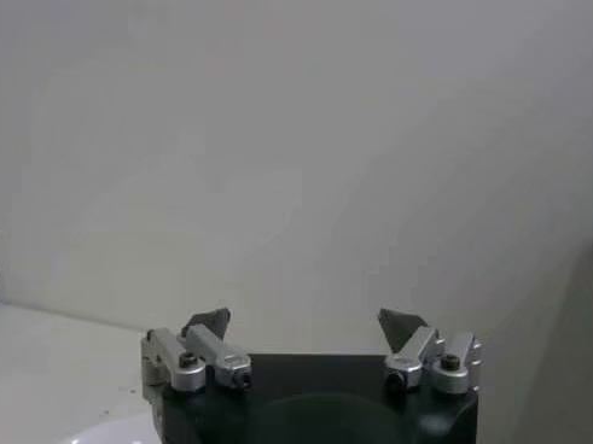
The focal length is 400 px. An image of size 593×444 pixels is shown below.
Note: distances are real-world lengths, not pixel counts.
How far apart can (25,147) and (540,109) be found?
73.1cm

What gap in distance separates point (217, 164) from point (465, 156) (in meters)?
0.34

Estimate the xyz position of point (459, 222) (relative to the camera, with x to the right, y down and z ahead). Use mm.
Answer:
(228, 1, 559)

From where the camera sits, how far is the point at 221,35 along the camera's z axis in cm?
54.5

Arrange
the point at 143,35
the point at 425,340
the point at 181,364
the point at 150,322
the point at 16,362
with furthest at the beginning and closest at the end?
1. the point at 150,322
2. the point at 143,35
3. the point at 16,362
4. the point at 425,340
5. the point at 181,364

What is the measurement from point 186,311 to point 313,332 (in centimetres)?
19.4

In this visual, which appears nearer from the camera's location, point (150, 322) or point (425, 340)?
point (425, 340)

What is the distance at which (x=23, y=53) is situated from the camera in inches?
21.88

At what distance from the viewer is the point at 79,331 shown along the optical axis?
56.9 centimetres

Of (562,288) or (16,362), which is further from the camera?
(562,288)

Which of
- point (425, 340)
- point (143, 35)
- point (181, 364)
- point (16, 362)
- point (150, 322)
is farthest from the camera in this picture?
point (150, 322)

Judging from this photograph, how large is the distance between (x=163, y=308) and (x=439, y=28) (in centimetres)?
55.5

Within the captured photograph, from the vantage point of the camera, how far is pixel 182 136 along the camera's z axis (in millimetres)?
565

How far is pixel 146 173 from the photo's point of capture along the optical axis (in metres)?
0.57

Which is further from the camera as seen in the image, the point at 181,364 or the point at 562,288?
the point at 562,288

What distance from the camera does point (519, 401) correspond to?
59.3 cm

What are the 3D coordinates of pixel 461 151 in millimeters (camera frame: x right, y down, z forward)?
(226, -97, 545)

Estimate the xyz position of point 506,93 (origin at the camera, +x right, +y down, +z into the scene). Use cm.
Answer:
(28.0, -17.2, 53.2)

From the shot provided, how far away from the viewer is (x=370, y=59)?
21.03 inches

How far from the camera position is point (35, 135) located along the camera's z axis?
572 mm

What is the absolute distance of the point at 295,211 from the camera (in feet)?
1.86

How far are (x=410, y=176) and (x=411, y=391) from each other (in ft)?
1.45

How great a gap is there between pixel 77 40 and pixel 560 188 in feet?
2.32
